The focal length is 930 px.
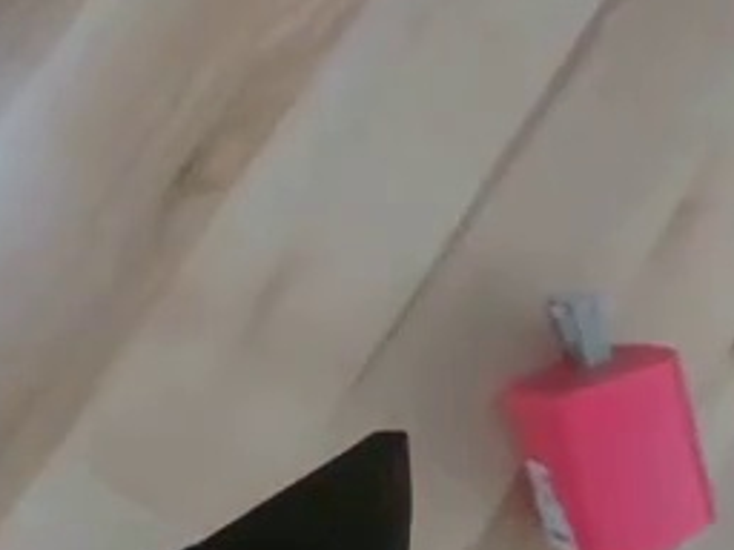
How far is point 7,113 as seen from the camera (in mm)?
196

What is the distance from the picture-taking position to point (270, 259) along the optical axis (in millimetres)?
204

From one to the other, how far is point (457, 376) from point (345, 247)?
3.8 centimetres

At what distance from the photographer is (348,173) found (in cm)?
20.6

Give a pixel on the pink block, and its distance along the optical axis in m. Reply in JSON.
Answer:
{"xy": [609, 451], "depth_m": 0.182}

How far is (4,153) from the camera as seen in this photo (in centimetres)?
19.6

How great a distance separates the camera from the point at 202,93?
0.202 meters

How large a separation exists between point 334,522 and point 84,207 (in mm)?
133

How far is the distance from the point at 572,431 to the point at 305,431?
0.058 meters

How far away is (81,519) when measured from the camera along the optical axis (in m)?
0.198

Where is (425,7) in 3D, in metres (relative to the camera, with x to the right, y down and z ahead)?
(0.014, -0.059, 0.209)

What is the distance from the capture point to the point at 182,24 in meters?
0.201

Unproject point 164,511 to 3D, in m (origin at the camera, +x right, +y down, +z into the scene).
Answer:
(-0.041, 0.049, 0.200)

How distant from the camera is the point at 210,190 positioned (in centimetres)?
20.2
